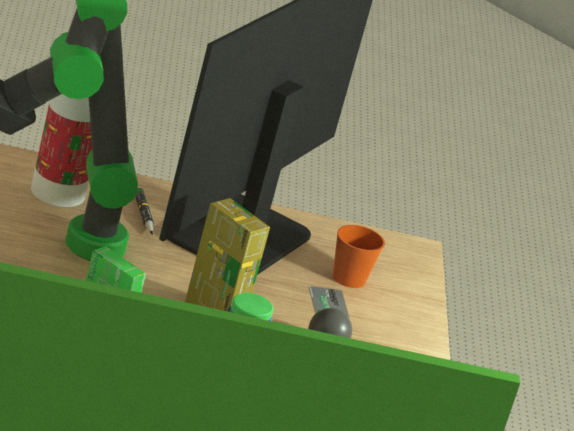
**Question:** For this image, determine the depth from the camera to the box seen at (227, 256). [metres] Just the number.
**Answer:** 3.63

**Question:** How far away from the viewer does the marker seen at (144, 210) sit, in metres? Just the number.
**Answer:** 3.91

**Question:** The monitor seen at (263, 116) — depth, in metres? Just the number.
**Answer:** 3.80

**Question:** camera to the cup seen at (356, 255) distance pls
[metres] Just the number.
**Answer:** 3.84

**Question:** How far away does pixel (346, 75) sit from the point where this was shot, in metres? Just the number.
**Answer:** 4.04

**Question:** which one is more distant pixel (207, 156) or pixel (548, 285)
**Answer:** pixel (548, 285)

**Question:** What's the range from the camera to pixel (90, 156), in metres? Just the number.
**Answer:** 3.75

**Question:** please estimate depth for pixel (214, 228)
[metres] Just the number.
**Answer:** 3.64

